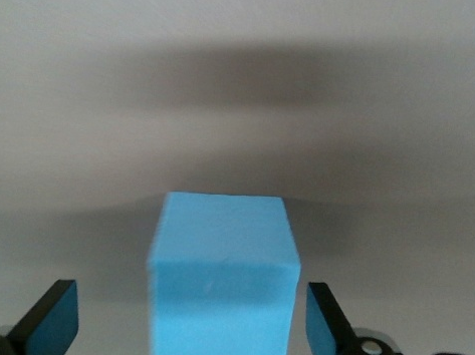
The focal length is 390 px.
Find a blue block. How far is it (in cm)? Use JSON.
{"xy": [222, 261], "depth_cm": 14.7}
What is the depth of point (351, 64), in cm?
18.5
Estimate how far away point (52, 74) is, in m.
0.188
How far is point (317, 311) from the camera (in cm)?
13.0
